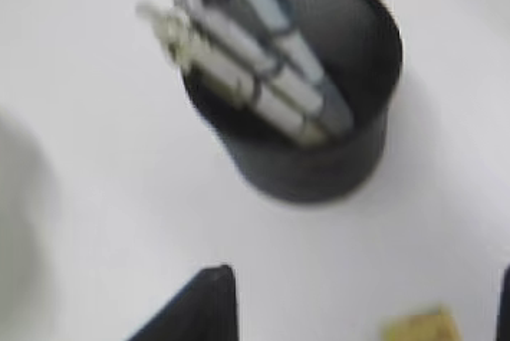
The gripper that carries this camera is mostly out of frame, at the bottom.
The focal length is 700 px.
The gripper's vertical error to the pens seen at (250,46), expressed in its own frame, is 0.01 m up.
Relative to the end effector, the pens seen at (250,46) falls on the left.
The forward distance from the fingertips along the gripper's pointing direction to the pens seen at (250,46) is 0.15 m.
